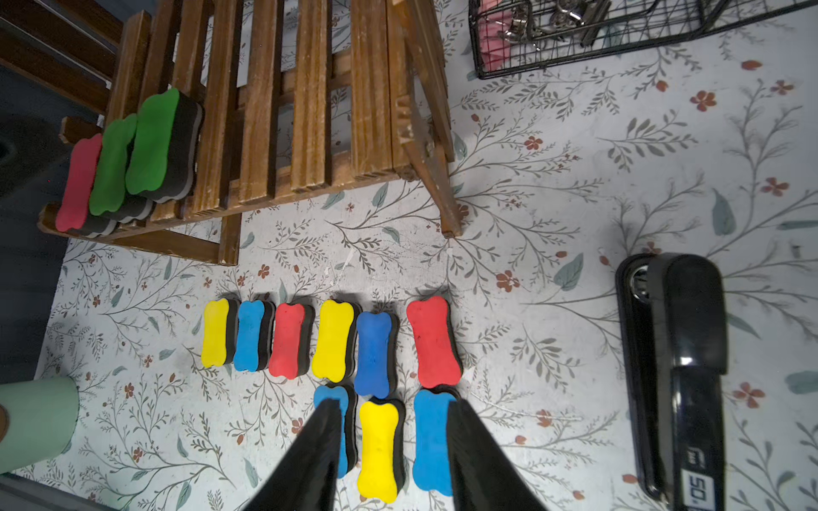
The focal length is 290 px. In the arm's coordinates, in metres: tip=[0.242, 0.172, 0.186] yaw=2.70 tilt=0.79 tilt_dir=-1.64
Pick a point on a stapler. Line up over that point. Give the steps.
Stapler: pixel (678, 366)
Where the gripper would land: (466, 362)
Error right in the picture ≈ 0.129 m
Error up in the picture ≈ 0.007 m
Picture right, in the arm's axes = (cos(yaw), sin(yaw)) = (cos(2.70), sin(2.70)) = (-0.904, 0.427)
Picture up, in the arm's axes = (-sin(yaw), cos(yaw)) = (-0.427, -0.904)
Move = error right × picture right + error up × picture up = 0.129 × (-0.904, 0.427) + 0.007 × (-0.427, -0.904) = (-0.120, 0.049) m
Target = tip + move = (0.242, 0.172) + (-0.120, 0.049) = (0.122, 0.221) m
Distance to move = √((-0.120)² + 0.049²) = 0.130 m
Lined up before the move (within 0.02 m)? 0.130 ≥ 0.02, so no
